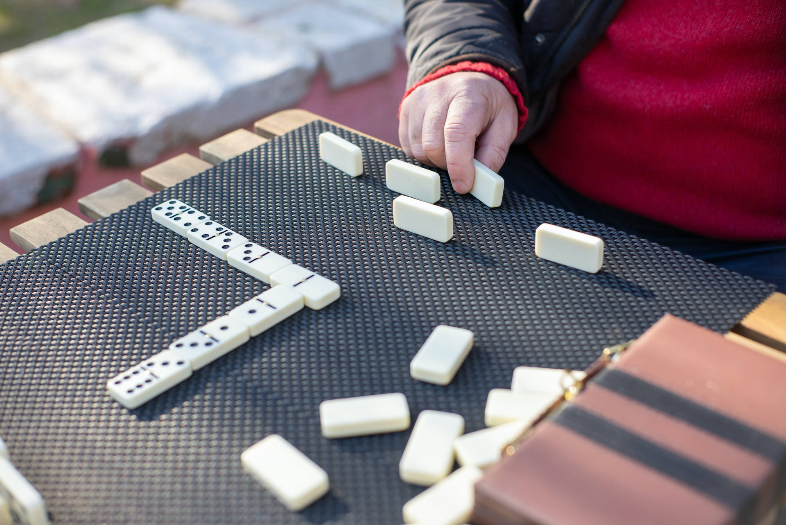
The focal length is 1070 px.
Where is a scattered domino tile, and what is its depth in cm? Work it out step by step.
Position in the image: (364, 415)
Endpoints: (319, 419), (409, 411)
Apparent span = sqrt((409 - 319)^2 + (419 - 411)^2) = 90 px
Actual span ≈ 4.7 cm
Distance from the camera = focal length * actual span / apparent span = 1070 * 4.7 / 90 = 55.9 cm
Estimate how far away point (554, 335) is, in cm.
60.4
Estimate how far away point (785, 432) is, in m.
0.510
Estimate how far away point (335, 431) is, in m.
0.556
